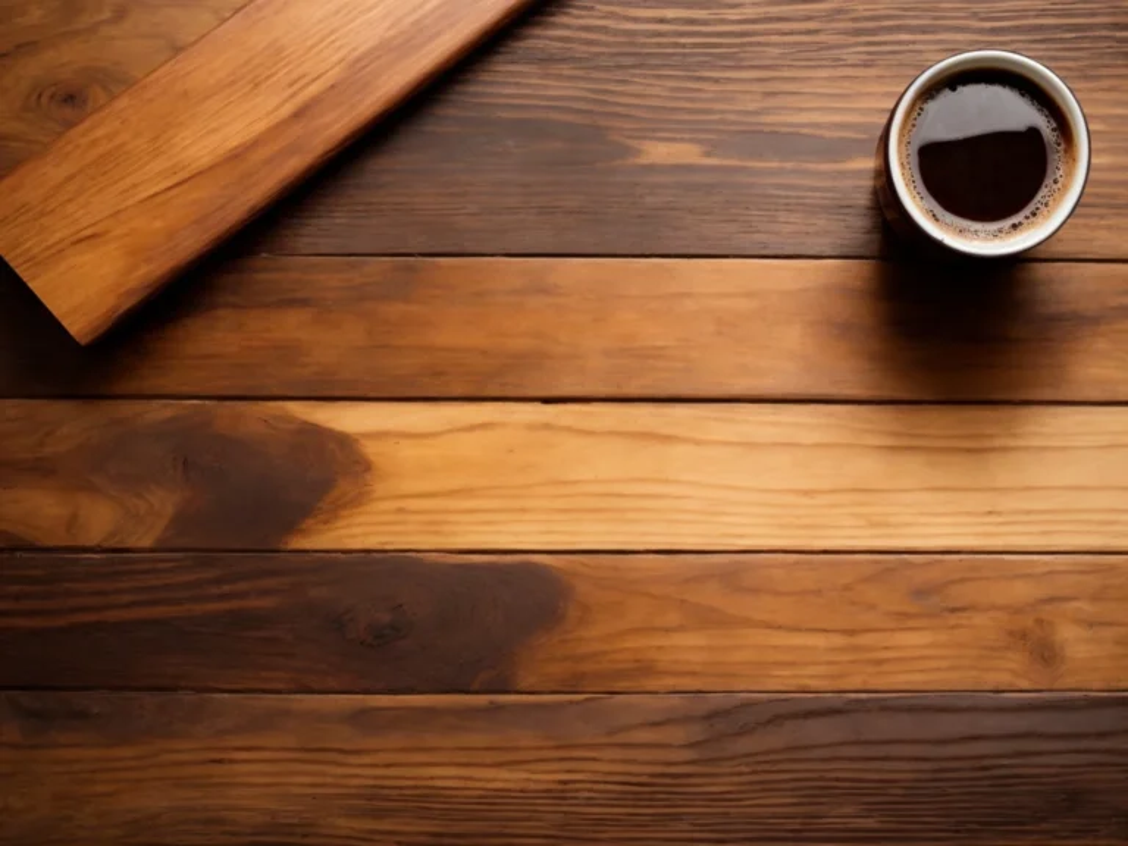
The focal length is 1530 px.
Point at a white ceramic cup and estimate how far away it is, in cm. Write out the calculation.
Pixel: (911, 204)
Edges: (884, 215), (1075, 99)
Apparent size = √((1075 − 884)² + (215 − 99)²) = 223 px
True size ≈ 8.4 cm
Depth = focal length × true size ÷ apparent size = 1530 × 8.4 ÷ 223 = 57.6 cm
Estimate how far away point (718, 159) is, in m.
0.613
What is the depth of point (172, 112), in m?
0.599
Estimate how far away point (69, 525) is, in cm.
61.1
